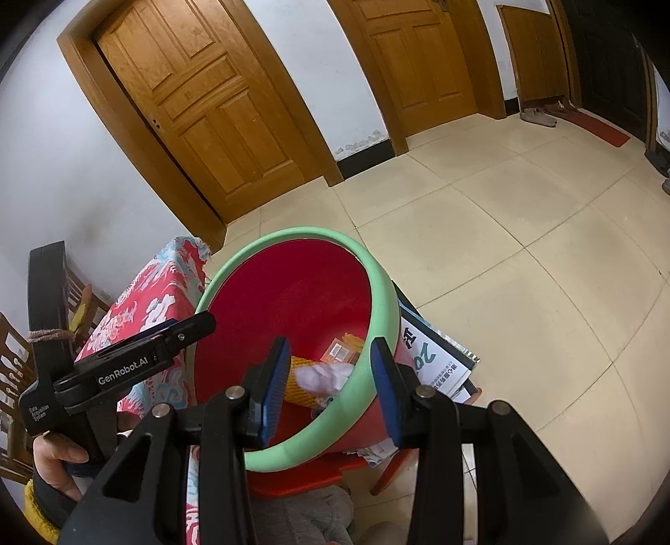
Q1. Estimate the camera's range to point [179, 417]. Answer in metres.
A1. 0.068 m

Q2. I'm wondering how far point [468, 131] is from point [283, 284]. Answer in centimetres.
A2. 165.6 cm

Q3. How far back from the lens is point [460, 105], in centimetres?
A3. 138.8 cm

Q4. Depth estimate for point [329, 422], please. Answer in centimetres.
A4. 13.6 cm

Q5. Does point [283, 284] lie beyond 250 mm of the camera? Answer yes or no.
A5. yes

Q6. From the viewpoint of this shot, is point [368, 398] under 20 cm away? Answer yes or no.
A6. yes

